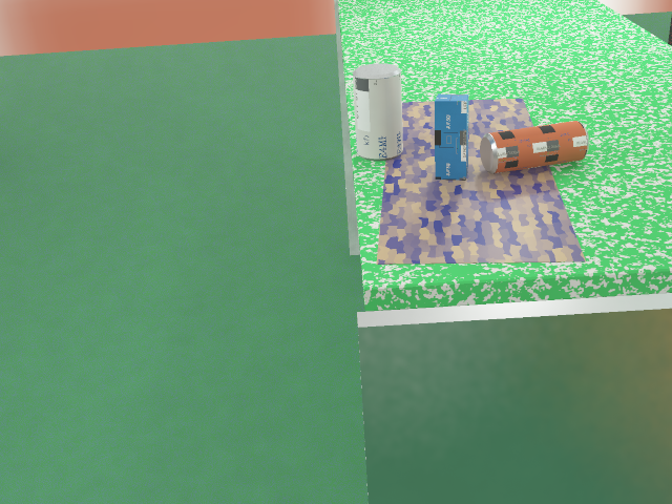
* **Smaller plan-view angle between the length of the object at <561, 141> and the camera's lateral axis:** 13 deg
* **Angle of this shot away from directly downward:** 62 deg
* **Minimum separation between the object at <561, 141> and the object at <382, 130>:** 116 mm
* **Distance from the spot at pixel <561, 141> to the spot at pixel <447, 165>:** 150 mm
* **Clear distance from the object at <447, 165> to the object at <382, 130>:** 75 mm
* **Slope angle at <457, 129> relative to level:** 90 deg
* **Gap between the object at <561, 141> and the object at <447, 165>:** 21 mm
